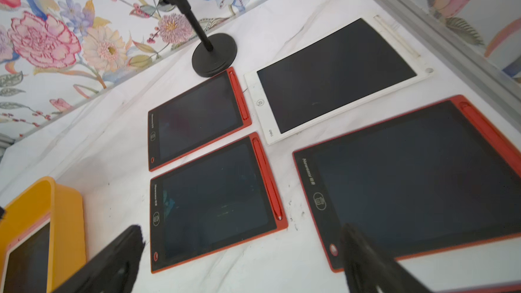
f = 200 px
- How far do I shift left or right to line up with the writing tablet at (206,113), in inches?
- Best guess: 2.7 inches to the left.
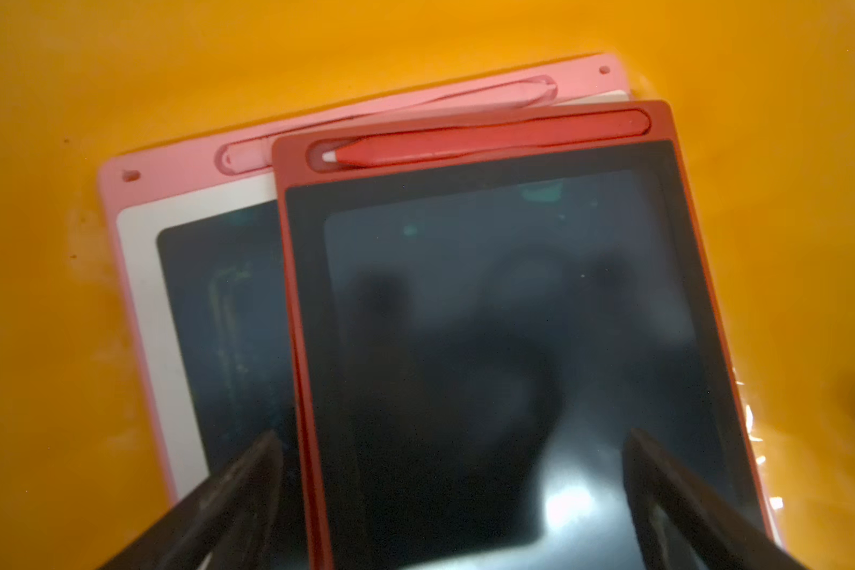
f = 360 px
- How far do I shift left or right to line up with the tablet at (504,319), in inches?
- Best guess: 0.6 inches to the right.
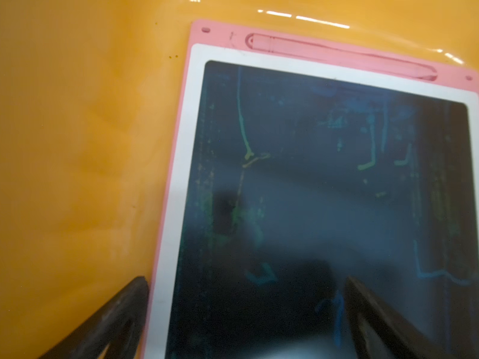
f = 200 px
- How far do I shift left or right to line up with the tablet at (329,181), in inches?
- Best guess: 1.7 inches to the right.
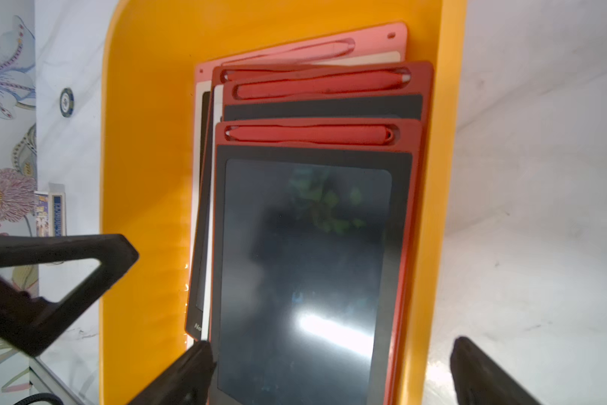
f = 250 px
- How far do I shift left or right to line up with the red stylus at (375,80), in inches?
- Best guess: 0.9 inches to the right.
